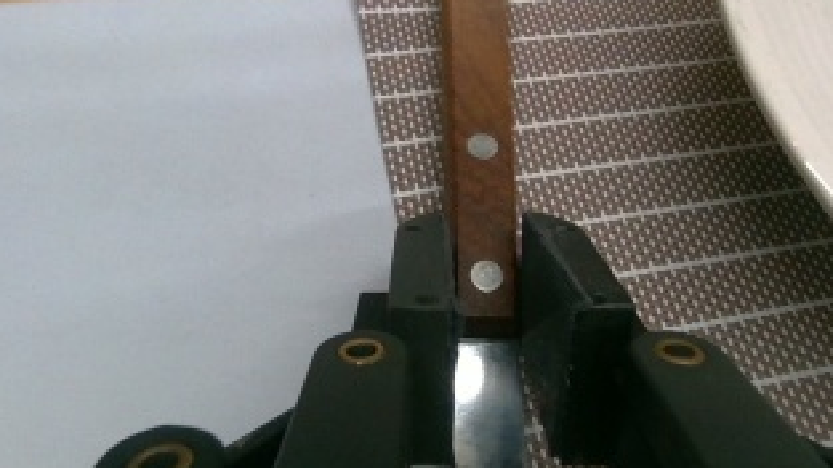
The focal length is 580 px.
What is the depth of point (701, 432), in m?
0.058
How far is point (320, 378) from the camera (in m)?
0.067
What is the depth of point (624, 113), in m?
0.133
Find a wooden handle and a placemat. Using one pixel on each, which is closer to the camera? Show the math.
Wooden handle: at (477, 158), depth ≈ 10.2 cm
Placemat: at (656, 160), depth ≈ 12.8 cm
Comparison: 10.2 < 12.8
Closer to the camera: wooden handle
